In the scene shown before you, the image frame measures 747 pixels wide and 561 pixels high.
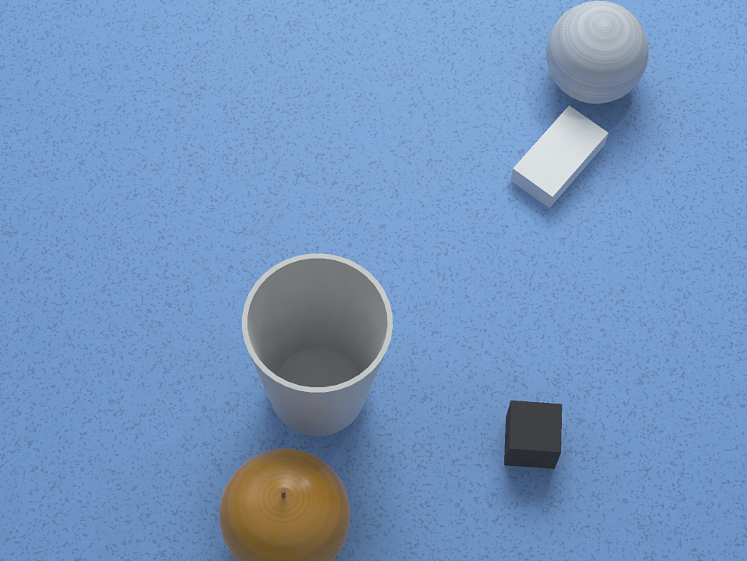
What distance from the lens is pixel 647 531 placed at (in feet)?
3.395

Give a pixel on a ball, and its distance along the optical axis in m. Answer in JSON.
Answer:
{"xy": [597, 51], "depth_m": 1.100}

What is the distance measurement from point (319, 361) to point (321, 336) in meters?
0.018

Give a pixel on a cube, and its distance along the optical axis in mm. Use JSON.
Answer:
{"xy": [533, 434], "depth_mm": 1026}

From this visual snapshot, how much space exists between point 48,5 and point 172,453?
33.4 cm

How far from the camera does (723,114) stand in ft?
3.789

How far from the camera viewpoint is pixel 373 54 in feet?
3.827

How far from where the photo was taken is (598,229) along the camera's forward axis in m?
1.117

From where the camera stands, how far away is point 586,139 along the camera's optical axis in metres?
1.125

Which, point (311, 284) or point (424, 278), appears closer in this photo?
point (311, 284)

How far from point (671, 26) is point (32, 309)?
47.0 cm

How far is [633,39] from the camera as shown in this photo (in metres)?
1.107

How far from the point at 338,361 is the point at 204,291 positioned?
0.320 feet

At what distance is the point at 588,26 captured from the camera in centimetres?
110.4

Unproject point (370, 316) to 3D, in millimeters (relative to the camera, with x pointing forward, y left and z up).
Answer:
(1005, 2, -21)

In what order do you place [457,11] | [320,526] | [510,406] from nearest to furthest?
1. [320,526]
2. [510,406]
3. [457,11]

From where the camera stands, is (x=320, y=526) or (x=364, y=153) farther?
(x=364, y=153)

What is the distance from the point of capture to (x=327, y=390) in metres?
0.950

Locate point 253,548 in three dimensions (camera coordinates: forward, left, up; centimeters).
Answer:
(96.6, 6.7, -15.0)
